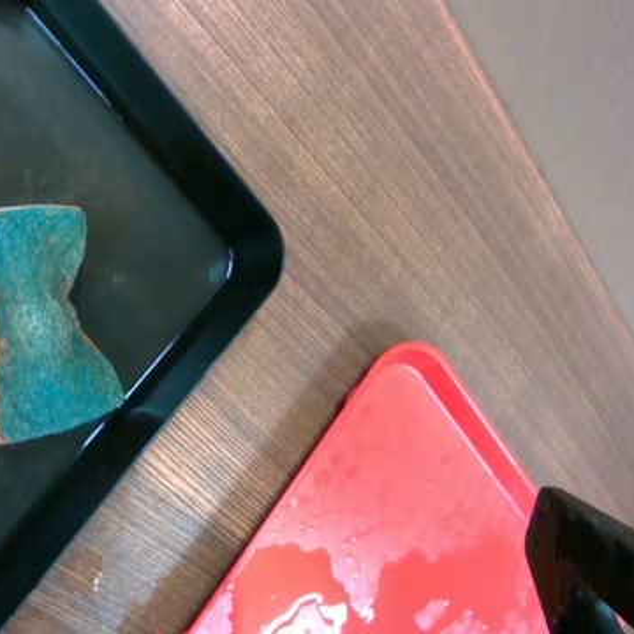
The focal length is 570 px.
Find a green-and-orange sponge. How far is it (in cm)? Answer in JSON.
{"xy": [14, 247], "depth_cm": 22.2}
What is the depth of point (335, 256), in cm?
35.1
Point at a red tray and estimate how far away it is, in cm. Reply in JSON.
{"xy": [386, 552], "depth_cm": 36.7}
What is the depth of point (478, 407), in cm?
39.3
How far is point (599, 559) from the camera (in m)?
0.075
